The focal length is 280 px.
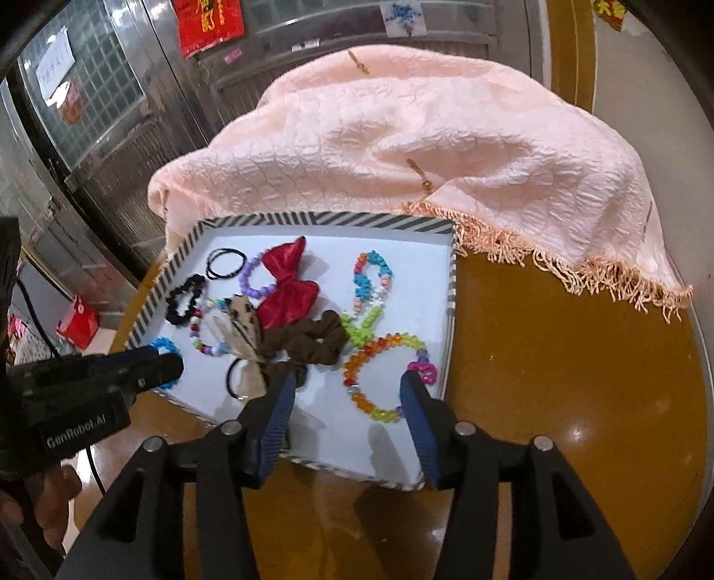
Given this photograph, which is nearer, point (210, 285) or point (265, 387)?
point (265, 387)

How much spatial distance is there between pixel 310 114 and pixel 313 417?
0.354 m

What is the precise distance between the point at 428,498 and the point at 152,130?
0.951m

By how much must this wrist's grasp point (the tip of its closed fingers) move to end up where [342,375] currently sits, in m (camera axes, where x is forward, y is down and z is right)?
(0.085, 0.021, -0.003)

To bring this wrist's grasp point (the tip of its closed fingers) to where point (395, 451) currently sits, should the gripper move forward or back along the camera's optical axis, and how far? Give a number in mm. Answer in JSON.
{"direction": "forward", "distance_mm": 45}

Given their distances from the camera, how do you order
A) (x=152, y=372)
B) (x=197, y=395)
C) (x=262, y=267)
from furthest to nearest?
(x=262, y=267)
(x=197, y=395)
(x=152, y=372)

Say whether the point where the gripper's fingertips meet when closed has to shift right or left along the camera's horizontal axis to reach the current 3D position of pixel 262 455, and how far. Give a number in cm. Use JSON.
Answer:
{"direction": "left", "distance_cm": 2.6}

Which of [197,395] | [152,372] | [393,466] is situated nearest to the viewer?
[152,372]

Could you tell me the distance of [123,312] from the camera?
1631mm

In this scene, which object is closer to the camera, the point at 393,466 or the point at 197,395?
the point at 393,466

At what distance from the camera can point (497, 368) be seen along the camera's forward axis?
19.1 centimetres

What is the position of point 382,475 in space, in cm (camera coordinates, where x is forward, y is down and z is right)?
(16.5, 12.2, 2.6)

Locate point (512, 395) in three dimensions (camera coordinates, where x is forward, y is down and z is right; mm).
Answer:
(176, 71, 130)

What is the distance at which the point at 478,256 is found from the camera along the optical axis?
0.256 metres

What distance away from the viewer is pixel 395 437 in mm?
179

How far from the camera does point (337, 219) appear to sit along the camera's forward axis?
278 mm

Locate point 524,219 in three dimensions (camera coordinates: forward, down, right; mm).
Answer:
(243, -93, 196)

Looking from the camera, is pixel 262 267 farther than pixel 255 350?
Yes

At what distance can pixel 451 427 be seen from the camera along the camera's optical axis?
0.078 metres

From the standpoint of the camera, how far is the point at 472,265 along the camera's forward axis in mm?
251

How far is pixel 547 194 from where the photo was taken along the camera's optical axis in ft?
0.651

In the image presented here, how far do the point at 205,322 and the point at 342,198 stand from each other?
0.729 ft

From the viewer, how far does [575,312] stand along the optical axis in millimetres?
195

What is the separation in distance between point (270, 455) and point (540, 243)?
1.002 ft

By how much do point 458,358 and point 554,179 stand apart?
19.4 cm

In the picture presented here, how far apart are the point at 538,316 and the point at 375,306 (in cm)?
15.4

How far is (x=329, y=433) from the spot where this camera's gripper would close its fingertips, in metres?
0.088
